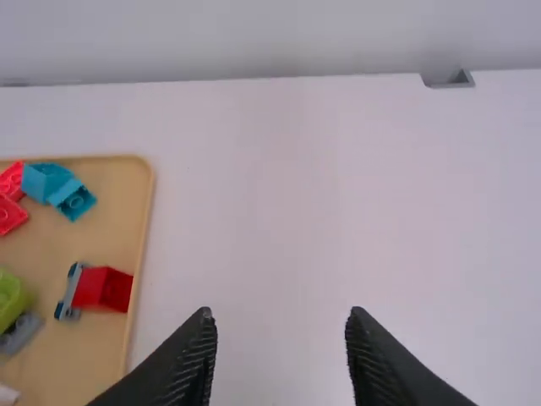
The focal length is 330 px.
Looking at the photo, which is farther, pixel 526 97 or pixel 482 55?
pixel 482 55

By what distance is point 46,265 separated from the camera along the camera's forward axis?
296 mm

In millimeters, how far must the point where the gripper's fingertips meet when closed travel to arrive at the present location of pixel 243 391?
189

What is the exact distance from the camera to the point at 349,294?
0.286 metres

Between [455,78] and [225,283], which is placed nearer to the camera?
[225,283]

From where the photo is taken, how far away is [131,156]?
13.81 inches

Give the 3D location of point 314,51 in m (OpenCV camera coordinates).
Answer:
(0.048, -0.204, 0.431)

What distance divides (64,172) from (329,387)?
312mm

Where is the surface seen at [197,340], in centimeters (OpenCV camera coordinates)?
(-1.8, 3.0, 7.4)

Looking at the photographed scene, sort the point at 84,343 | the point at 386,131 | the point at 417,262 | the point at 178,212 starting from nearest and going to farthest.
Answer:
the point at 84,343
the point at 417,262
the point at 178,212
the point at 386,131

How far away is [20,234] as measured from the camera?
0.311 metres

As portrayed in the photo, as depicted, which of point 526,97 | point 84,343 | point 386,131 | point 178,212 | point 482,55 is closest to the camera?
point 84,343

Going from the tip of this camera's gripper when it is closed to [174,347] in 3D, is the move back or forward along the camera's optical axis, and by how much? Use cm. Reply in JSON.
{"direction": "back", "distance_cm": 2.7}

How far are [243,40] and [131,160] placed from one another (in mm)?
205

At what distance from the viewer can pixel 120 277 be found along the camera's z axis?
271mm

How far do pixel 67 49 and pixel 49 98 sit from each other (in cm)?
6.5

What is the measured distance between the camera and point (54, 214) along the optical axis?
1.056 ft

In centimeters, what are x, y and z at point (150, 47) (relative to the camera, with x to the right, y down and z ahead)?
(-16.1, -20.0, 41.3)

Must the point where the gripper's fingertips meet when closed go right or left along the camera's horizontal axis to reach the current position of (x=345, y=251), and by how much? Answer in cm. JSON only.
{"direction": "right", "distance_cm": 6.2}

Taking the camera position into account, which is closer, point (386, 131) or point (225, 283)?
point (225, 283)

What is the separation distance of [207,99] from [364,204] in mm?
229

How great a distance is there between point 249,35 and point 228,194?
21.2cm

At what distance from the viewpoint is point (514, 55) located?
0.453 meters

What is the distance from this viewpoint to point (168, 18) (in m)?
0.383

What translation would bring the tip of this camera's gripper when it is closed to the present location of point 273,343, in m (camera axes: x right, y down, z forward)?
(-0.004, 0.077, 0.171)

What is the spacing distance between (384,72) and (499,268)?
30.2cm

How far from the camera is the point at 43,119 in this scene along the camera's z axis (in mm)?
387
